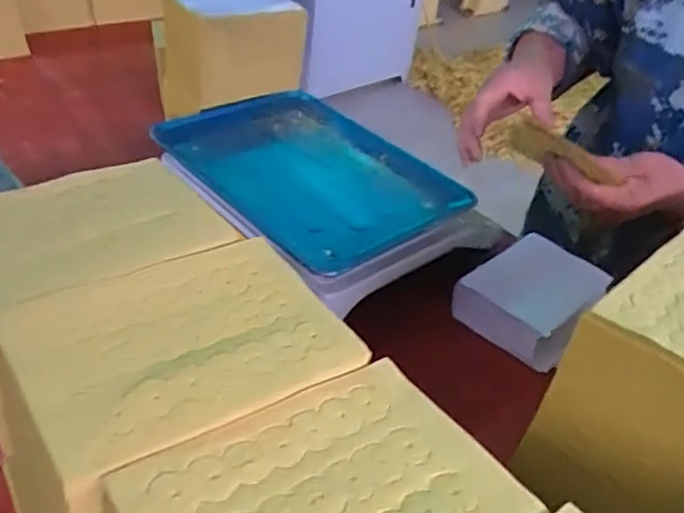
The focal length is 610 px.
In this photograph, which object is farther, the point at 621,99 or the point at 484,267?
the point at 621,99

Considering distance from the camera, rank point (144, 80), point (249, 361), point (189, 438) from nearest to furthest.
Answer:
point (189, 438)
point (249, 361)
point (144, 80)

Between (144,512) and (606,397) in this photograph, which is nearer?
(144,512)

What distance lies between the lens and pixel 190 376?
0.984ft

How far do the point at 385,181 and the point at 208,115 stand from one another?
23.4cm

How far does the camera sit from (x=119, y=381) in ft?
0.959

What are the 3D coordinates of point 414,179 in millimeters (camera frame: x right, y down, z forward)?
(86, -92, 734)

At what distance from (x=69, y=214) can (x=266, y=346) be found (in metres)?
0.165

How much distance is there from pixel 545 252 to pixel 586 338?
0.338 m

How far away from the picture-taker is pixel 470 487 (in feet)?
0.940

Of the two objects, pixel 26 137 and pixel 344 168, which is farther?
pixel 26 137

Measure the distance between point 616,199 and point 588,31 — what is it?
0.339m

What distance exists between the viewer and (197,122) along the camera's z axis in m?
0.744

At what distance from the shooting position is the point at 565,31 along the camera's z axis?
84.7 centimetres

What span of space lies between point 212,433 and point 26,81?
86.8 cm

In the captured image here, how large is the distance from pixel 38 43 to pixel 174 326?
972 millimetres

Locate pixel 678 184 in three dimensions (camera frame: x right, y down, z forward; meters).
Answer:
(0.346, -0.074, 0.631)

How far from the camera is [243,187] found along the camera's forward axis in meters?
0.657

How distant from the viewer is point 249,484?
268 mm

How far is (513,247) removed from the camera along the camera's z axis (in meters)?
0.719

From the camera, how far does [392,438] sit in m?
0.304

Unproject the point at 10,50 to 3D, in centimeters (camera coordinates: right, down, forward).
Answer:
(-56.8, -35.3, 105.5)

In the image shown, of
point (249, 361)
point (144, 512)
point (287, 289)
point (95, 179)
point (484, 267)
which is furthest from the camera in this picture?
point (484, 267)
